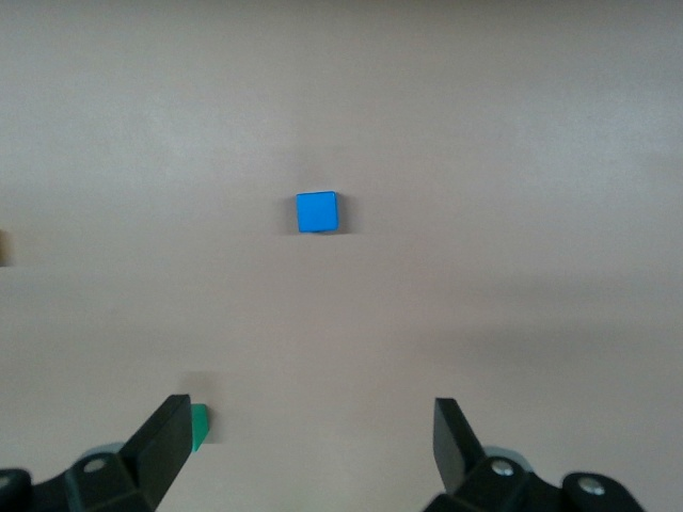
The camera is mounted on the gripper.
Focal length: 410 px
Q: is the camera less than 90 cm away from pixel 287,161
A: yes
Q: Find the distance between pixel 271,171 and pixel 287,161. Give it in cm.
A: 2.6
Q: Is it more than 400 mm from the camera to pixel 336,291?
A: yes
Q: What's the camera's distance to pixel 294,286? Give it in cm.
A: 58.9
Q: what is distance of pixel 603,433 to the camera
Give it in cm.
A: 60.5
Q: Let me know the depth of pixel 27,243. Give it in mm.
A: 594
